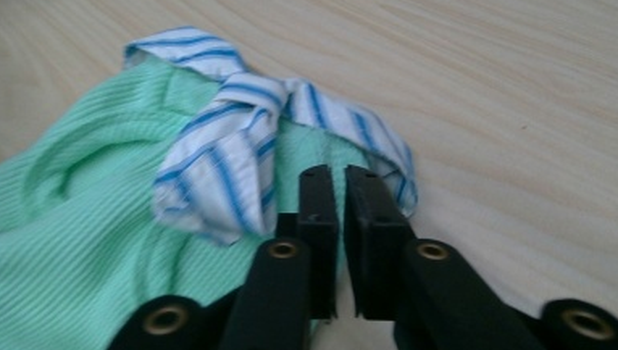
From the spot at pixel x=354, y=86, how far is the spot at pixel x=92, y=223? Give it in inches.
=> Best guess: 5.0 inches.
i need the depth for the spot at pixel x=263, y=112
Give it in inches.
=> Somewhere near 4.5 inches.
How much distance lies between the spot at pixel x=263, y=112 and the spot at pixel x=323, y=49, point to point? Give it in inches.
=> roughly 3.5 inches
